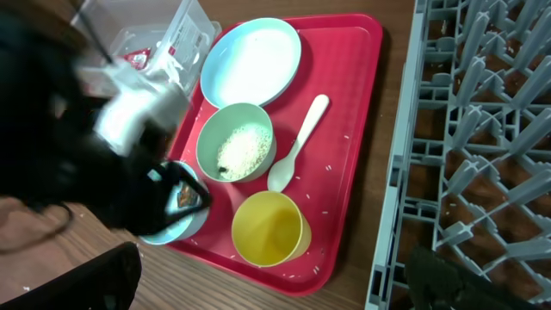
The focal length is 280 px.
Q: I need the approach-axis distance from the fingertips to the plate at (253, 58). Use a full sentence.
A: Measured along the approach axis, the fingertips are short of the plate at (253, 58) by 437 mm.
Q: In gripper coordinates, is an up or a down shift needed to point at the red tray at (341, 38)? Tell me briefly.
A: Move the gripper up.
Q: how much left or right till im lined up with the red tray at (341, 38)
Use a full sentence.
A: Centering the tool tip on the red tray at (341, 38) calls for a sideways translation of 104 mm to the right.
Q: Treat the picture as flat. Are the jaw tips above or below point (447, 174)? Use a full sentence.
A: The jaw tips appear below point (447, 174) in the picture.
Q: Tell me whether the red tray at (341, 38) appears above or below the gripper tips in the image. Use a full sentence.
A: In the image, the red tray at (341, 38) is above the gripper tips.
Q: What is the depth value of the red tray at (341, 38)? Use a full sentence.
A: Along the camera's viewing axis, the red tray at (341, 38) is 434 mm out.
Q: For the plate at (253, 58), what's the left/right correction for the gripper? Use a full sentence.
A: Relative to the jaws, the side-to-side position of the plate at (253, 58) is 36 mm to the left.
